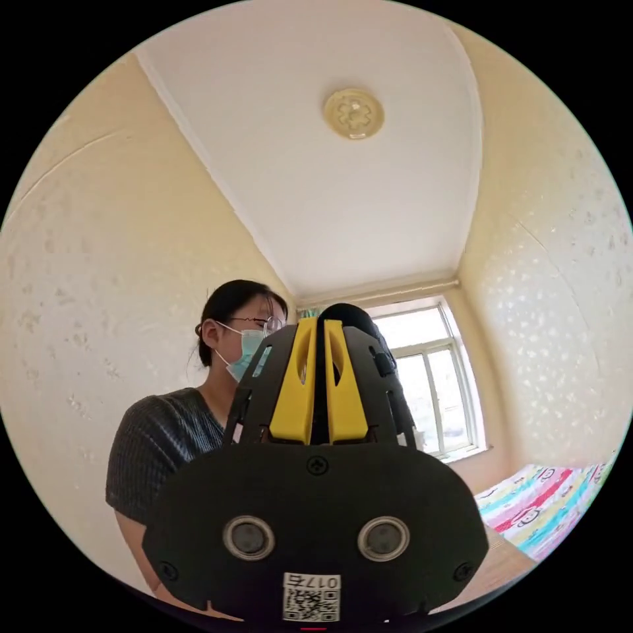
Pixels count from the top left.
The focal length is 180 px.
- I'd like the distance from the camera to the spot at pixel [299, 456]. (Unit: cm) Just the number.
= 4.7
